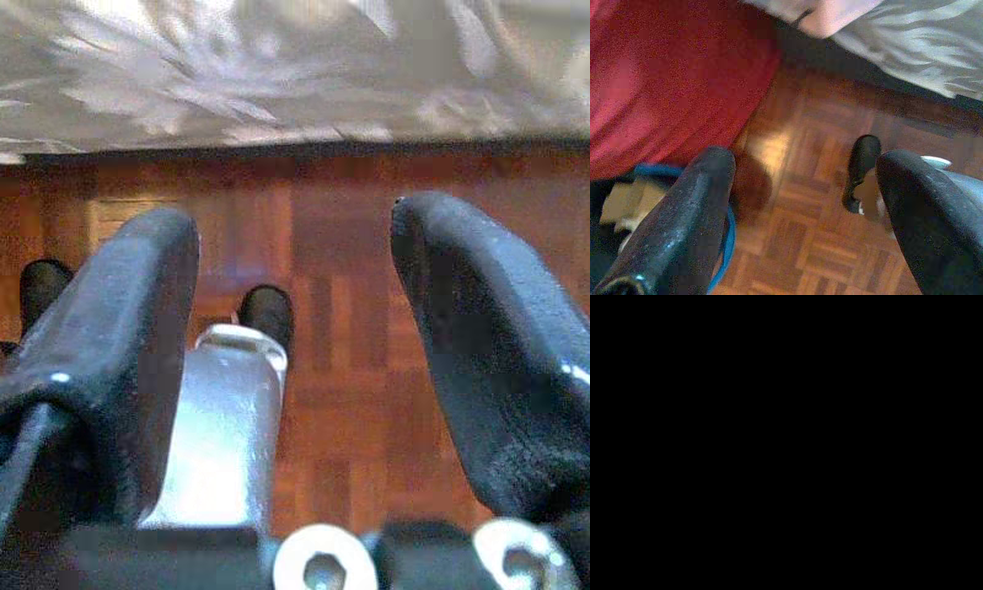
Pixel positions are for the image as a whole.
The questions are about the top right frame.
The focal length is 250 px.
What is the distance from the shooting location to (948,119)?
597 millimetres

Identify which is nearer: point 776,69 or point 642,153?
point 642,153

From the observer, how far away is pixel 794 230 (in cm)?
66.9

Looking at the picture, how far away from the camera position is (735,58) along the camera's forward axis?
16.37 inches

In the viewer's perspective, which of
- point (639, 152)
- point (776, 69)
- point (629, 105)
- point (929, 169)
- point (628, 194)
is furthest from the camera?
point (776, 69)

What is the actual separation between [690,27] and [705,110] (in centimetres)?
14.6

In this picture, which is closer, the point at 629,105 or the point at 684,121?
the point at 629,105

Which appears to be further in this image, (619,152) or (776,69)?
(776,69)

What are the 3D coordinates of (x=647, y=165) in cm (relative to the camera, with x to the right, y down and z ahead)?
(-21.7, 2.7, 38.2)

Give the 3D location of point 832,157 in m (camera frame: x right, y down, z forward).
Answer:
(0.118, 0.028, 0.642)

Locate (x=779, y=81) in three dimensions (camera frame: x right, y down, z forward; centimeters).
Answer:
(-1.9, -17.0, 63.8)

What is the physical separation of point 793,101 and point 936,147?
14.74 inches

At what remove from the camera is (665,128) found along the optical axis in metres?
0.340

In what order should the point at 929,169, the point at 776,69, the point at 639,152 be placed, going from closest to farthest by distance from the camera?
the point at 929,169
the point at 639,152
the point at 776,69

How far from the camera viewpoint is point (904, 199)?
0.080 meters

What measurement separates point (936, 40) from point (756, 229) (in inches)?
23.30

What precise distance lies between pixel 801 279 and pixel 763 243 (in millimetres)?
144

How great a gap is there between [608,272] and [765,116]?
612 mm

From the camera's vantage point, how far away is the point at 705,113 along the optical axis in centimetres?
41.3

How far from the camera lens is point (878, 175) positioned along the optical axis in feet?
0.337

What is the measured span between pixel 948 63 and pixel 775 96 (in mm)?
402

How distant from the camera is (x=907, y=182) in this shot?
79 mm

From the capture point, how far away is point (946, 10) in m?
0.245
